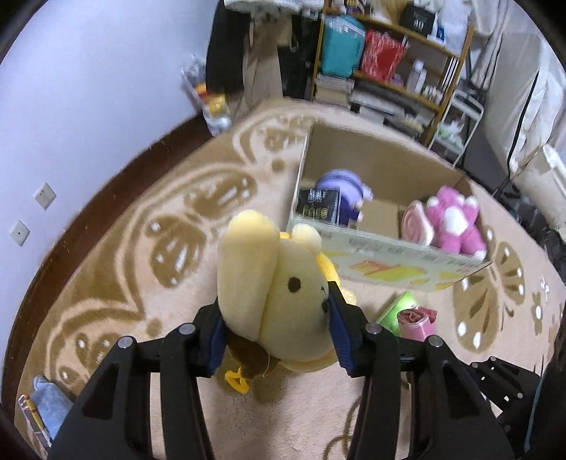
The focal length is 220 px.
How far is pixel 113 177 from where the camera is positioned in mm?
818

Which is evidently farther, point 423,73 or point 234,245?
point 423,73

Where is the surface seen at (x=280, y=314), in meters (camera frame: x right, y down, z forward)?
(0.000, 0.036, 0.090)

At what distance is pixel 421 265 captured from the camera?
0.188 meters

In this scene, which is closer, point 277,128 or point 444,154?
point 277,128

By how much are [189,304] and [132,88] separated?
1006 millimetres

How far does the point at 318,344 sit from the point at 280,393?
13.6 cm

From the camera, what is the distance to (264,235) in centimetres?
9.0

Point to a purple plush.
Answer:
[344, 185]

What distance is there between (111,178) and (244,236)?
1120 mm

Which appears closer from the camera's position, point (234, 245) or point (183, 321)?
point (234, 245)

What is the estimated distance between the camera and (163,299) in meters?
0.229

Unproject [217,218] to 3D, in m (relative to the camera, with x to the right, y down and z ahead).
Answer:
(-0.086, -0.017, 0.293)

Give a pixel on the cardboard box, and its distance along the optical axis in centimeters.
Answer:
[389, 254], 18.1 centimeters

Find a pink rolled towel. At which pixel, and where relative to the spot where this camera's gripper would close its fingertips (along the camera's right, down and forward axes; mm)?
(417, 222), offset (185, -45, 120)

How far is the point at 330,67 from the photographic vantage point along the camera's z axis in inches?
32.04

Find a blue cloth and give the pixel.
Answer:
(50, 403)

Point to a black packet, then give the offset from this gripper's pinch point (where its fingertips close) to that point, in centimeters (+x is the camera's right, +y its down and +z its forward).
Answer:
[316, 205], offset (3.8, -6.1, 8.8)

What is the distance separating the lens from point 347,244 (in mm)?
179

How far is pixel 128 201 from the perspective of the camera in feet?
2.997

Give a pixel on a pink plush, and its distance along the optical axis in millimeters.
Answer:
[455,219], 202 millimeters

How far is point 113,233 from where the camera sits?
0.274 meters

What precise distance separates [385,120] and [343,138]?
1003 mm
